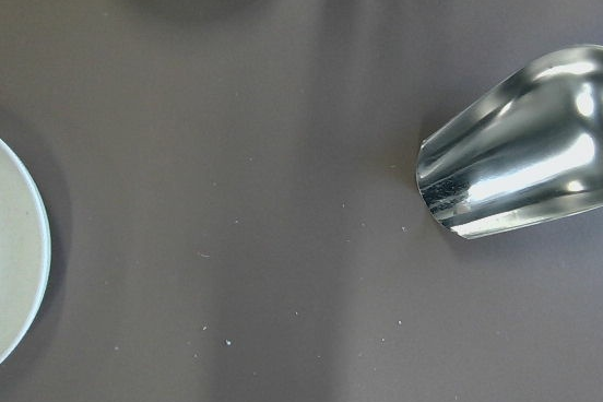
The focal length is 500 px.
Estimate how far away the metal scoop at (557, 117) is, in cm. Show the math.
Actual span ≈ 9.8 cm
Opposite edges: (541, 57), (583, 211)
Apparent span = √((583 - 541)² + (211 - 57)²) = 160 px
Distance = focal length · actual span / apparent span = 500 · 9.8 / 160 = 30.6 cm
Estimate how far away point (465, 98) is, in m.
0.341
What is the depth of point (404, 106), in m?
0.343
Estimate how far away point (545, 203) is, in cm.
31.2
